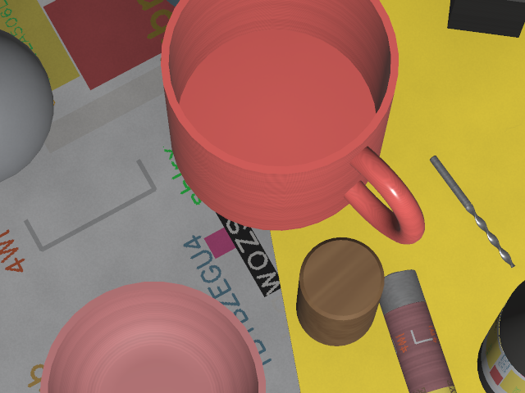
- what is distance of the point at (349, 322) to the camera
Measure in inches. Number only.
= 30.1
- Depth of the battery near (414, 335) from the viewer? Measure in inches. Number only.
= 31.3
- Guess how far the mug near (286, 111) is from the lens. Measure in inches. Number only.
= 32.9
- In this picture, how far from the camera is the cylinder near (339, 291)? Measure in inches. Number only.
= 30.0
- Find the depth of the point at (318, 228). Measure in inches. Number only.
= 32.5
